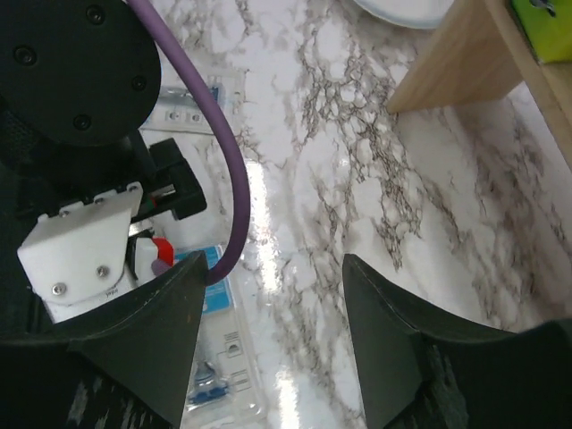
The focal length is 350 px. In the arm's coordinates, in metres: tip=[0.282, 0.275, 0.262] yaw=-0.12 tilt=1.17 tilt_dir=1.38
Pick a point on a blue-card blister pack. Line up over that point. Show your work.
Blue-card blister pack: at (225, 398)
Spot straight below the gripper: (247, 299)
Gap right in the picture ≈ -0.020 m
Gap up in the picture ≈ -0.101 m
Picture right, in the arm's axes = (cos(yaw), sin(yaw)) = (cos(-0.12), sin(-0.12)) = (0.993, -0.120)
Picture up, in the arm's axes = (-sin(yaw), cos(yaw)) = (0.120, 0.993)
Move = gap right · picture right + gap up · picture up = -0.020 · (0.993, -0.120) + (-0.101) · (0.120, 0.993) = (-0.032, -0.098) m
New position = tip + move = (0.282, 0.275) + (-0.032, -0.098) = (0.250, 0.177) m
Distance to move = √((-0.032)² + (-0.098)²) = 0.103 m
Lined up already (within 0.02 m)? 0.103 ≥ 0.02, so no
